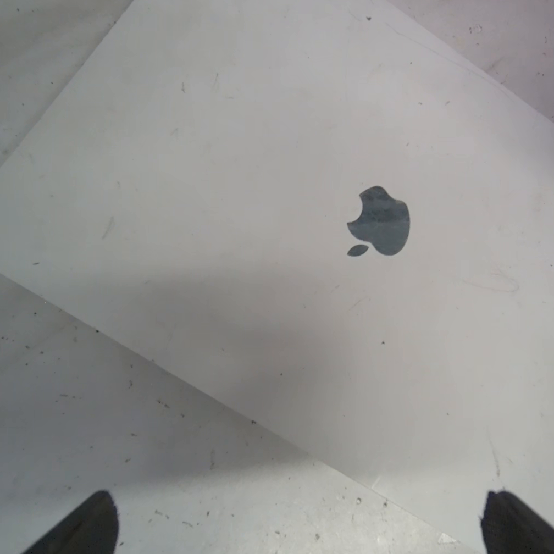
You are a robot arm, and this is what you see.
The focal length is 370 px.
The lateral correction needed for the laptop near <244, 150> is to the left.
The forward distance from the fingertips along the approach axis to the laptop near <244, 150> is 5.1 inches.
